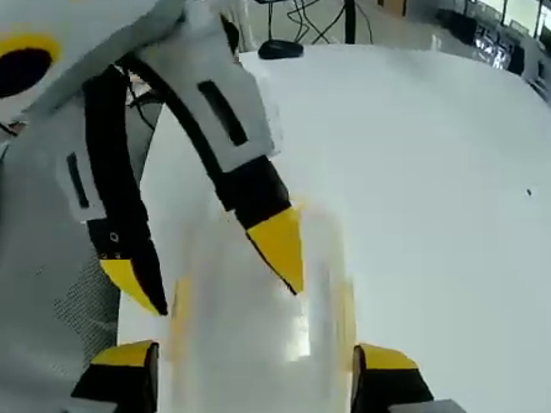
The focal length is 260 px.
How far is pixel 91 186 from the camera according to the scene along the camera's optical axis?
10.2 cm

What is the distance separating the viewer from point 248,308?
0.732 ft

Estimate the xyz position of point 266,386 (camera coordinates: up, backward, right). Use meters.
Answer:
(-0.151, -0.181, -0.004)

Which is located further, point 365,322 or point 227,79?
point 365,322

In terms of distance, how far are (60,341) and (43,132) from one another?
0.213 m

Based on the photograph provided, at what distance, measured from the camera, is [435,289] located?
21.6cm

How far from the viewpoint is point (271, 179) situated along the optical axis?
0.096 m

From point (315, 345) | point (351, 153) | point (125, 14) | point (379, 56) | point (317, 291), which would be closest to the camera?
point (125, 14)

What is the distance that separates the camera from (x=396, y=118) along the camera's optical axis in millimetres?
365

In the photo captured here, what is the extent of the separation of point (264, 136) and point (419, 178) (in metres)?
0.278

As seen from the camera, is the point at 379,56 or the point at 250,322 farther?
the point at 379,56

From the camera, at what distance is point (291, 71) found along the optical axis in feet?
1.535

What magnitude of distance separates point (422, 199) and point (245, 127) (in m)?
0.268

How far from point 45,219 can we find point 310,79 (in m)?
0.471

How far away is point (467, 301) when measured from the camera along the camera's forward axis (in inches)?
8.02

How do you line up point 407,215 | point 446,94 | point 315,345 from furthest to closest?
point 446,94 > point 407,215 > point 315,345

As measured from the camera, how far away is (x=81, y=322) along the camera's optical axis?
0.199m

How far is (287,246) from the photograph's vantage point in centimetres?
10.9

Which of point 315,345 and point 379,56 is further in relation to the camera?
point 379,56

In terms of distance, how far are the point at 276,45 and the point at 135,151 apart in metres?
0.377

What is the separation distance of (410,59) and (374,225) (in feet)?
1.655

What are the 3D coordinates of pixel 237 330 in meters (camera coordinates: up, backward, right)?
(-0.110, -0.211, -0.032)

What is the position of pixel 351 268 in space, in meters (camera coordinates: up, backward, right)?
(-0.059, -0.238, 0.073)
